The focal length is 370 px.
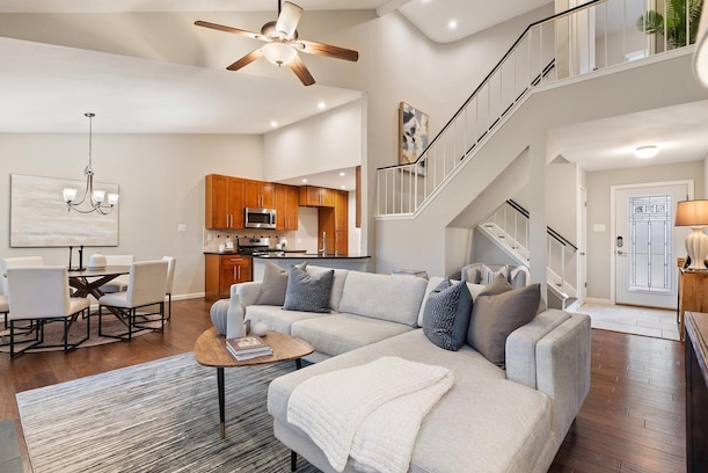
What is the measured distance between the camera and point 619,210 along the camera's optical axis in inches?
242

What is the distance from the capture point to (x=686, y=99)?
3161mm

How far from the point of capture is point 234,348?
84.2 inches

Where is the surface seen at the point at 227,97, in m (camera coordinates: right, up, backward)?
(-1.73, 1.89, -4.97)

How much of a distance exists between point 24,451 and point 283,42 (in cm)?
343

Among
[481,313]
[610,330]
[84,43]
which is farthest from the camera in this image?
[610,330]

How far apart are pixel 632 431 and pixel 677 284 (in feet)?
15.4

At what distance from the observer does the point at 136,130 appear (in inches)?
229

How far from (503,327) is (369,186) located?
12.0 ft

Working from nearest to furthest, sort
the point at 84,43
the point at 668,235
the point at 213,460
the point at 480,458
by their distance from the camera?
the point at 480,458 → the point at 213,460 → the point at 84,43 → the point at 668,235

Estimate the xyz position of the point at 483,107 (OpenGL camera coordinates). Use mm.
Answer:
(2345, 2341, -6669)

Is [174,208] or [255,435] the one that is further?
[174,208]

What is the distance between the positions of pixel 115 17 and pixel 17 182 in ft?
10.0

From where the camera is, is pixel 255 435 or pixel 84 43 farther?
pixel 84 43

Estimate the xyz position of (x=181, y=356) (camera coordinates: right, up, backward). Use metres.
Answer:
(-1.65, -1.14, -3.48)

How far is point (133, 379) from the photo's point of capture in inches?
115

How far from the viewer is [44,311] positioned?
3.53 metres

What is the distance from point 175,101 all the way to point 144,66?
40.8 inches

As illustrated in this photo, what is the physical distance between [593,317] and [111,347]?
610 cm

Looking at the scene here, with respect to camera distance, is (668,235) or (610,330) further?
(668,235)

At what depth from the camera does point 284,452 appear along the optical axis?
1975 mm

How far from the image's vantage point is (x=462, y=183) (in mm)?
4663

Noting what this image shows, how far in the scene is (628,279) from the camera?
6.08 m
